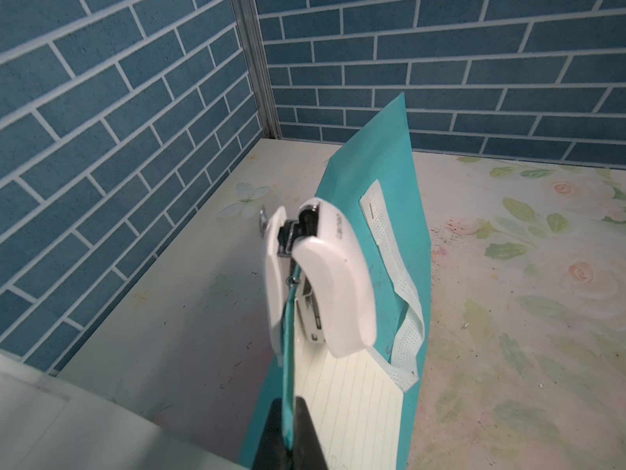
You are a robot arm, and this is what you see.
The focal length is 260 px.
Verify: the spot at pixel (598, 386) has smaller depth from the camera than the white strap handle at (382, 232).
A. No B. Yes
A. No
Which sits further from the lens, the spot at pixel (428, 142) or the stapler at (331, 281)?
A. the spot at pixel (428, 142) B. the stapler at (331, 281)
A. the spot at pixel (428, 142)
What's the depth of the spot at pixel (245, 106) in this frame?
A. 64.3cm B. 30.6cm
A. 64.3cm
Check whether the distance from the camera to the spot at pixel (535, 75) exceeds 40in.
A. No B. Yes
A. No
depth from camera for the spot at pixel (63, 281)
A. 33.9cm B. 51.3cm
A. 33.9cm
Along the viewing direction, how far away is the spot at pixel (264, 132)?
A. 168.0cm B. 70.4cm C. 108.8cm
B. 70.4cm
